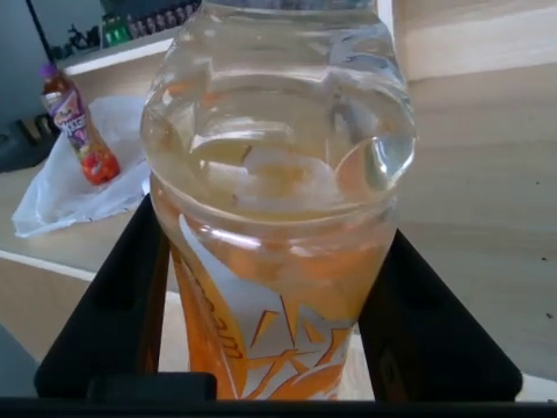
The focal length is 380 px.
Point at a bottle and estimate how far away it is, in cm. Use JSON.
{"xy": [60, 94], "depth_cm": 63.3}
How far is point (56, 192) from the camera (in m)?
0.666
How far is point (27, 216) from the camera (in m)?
0.637
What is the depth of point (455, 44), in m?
0.555
